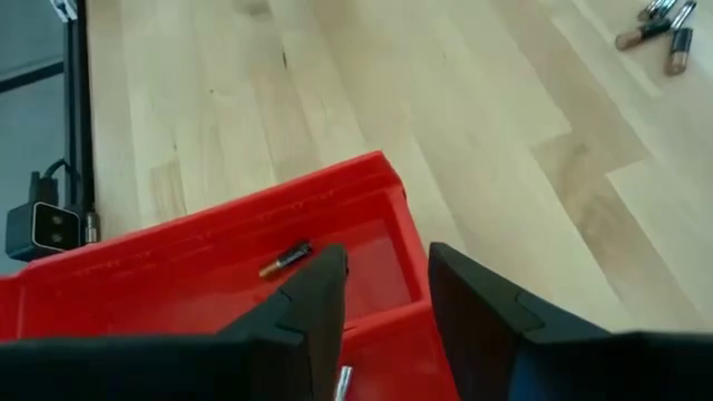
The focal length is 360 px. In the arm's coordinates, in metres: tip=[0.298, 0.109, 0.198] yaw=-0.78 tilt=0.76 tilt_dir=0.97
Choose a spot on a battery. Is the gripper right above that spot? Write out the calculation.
Battery: at (287, 258)
Going straight down, the gripper lands at: (405, 299)
Error right in the image ≈ -0.101 m
Error up in the image ≈ 0.044 m
Image right, in the arm's axes = (cos(yaw), sin(yaw)) = (cos(-0.78), sin(-0.78)) = (0.711, -0.703)
Image up, in the arm's axes = (-sin(yaw), cos(yaw)) = (0.703, 0.711)
Move = error right × image right + error up × image up = -0.101 × (0.711, -0.703) + 0.044 × (0.703, 0.711) = (-0.041, 0.102) m
New position = tip + move = (0.298, 0.109) + (-0.041, 0.102) = (0.257, 0.211) m
Length of the move = √((-0.041)² + 0.102²) = 0.110 m
Lined up (within 0.02 m)? 0.110 ≥ 0.02, so no
